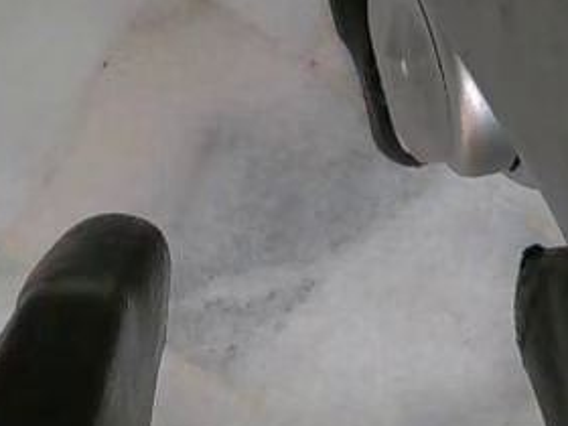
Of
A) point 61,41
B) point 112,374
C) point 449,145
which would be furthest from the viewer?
point 61,41

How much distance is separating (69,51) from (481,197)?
329 millimetres

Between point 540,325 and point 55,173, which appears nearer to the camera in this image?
point 540,325

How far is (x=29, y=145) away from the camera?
2.061 ft

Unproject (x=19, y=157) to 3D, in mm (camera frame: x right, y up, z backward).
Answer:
(-203, 43, -632)

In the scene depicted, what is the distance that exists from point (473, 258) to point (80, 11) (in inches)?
13.87

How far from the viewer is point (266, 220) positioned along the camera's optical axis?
640 mm

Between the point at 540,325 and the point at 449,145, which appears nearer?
the point at 540,325

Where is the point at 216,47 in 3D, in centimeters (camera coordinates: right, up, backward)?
(-5.0, 12.2, -60.5)

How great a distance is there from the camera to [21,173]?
0.635m

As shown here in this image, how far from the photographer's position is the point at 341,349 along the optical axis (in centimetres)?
66.8

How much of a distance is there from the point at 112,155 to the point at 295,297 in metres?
0.180

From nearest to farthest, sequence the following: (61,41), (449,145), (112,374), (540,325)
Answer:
(112,374)
(540,325)
(449,145)
(61,41)

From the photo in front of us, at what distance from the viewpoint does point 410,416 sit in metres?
0.685

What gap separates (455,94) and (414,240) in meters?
0.400

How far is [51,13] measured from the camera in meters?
0.600

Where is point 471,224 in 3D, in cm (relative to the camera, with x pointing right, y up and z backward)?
(14.4, -0.9, -64.1)

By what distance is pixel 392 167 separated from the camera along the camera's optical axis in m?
0.628

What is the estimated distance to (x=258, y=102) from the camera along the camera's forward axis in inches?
24.22

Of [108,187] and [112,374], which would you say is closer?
[112,374]

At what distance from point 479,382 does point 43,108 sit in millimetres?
406

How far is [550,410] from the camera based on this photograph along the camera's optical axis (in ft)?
0.305

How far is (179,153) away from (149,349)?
0.542m
